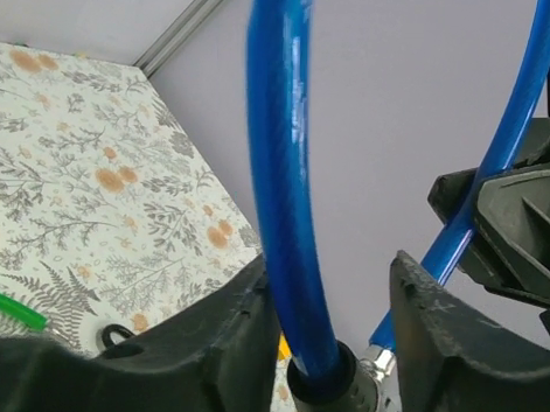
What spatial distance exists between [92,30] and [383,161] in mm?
501

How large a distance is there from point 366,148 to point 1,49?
0.533m

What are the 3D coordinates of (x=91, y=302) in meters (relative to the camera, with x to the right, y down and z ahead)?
(-0.187, 0.100, 0.551)

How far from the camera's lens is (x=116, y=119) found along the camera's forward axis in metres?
0.795

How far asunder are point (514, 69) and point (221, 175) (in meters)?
0.528

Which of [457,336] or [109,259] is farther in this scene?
[109,259]

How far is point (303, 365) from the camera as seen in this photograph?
0.384 ft

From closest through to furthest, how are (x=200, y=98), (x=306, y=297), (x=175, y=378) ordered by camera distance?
1. (x=175, y=378)
2. (x=306, y=297)
3. (x=200, y=98)

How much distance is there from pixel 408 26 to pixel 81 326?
0.622m

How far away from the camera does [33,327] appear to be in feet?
1.588

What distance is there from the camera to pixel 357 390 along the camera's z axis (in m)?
0.126

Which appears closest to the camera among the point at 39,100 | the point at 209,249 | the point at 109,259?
the point at 109,259

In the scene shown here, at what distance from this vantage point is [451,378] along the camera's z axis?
0.065 m

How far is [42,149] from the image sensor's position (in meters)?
0.640

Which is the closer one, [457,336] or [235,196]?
[457,336]

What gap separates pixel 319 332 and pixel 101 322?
1.571 feet

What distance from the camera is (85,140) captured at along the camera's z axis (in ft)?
2.333

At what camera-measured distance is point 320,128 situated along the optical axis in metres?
0.854

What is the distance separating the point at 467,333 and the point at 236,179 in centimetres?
85.2

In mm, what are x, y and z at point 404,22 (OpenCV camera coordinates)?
(208, -293, 775)

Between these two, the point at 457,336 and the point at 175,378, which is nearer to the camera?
the point at 175,378

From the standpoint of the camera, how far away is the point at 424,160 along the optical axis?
0.787 metres

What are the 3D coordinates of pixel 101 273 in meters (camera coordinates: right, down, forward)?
(-0.188, 0.074, 0.583)
